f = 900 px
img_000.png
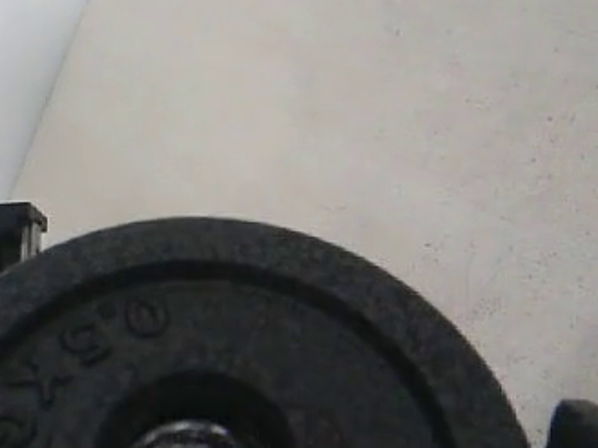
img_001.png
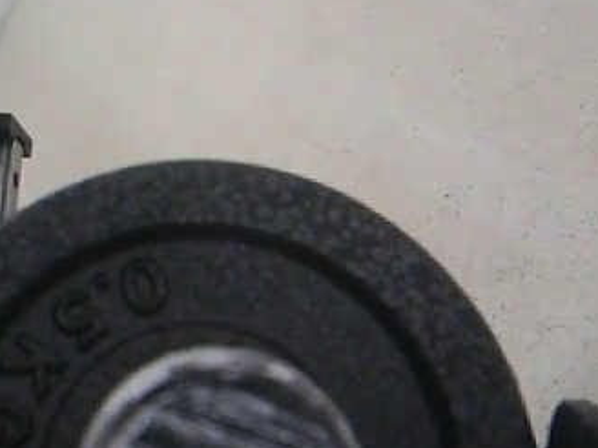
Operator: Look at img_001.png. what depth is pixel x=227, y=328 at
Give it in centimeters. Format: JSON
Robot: {"result_cm": 11.6}
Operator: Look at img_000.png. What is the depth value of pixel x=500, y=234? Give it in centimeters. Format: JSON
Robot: {"result_cm": 37.5}
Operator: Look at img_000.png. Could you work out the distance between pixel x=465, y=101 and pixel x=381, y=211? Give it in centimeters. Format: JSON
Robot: {"result_cm": 6.4}
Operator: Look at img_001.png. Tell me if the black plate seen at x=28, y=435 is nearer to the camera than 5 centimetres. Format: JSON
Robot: {"result": false}
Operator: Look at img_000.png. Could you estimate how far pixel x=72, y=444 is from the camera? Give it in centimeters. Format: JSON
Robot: {"result_cm": 10.7}
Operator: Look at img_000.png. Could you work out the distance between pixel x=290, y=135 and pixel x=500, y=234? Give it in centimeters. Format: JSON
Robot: {"result_cm": 18.5}
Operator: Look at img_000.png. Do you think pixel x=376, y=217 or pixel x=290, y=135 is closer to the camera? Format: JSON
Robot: {"result": "pixel x=376, y=217"}
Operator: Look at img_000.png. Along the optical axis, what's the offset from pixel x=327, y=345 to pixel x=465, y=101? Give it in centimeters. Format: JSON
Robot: {"result_cm": 29.8}
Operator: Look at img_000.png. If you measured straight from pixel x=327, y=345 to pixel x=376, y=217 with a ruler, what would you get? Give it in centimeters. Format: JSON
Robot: {"result_cm": 32.2}
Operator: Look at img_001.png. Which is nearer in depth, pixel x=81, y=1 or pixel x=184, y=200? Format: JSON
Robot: {"result": "pixel x=184, y=200"}
